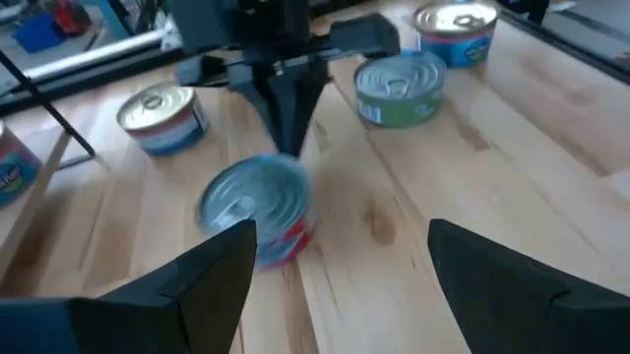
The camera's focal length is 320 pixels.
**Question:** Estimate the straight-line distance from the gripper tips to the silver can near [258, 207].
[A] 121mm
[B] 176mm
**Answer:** A

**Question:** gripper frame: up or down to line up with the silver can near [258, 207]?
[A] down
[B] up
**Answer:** A

